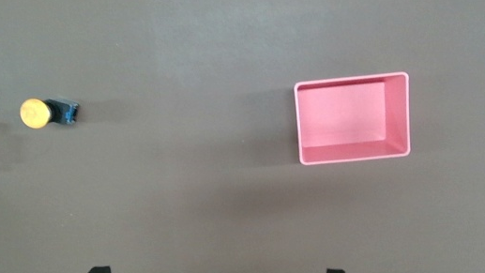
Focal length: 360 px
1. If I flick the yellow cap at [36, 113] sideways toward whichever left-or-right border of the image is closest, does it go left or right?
left
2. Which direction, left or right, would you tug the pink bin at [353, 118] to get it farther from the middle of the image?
right
